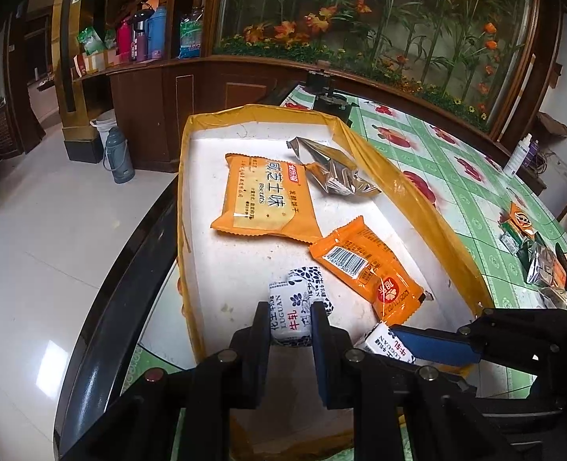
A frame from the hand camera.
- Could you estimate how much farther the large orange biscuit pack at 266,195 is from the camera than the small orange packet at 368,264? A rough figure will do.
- approximately 26 mm
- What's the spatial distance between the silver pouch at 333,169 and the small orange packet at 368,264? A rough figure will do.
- approximately 94 mm
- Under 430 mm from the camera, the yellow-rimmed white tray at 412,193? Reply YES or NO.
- YES
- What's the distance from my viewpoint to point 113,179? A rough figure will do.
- approximately 1350 mm
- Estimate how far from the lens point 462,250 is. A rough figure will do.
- approximately 150 mm
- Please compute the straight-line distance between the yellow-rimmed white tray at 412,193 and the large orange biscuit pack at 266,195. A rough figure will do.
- approximately 130 mm
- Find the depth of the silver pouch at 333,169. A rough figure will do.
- approximately 210 mm
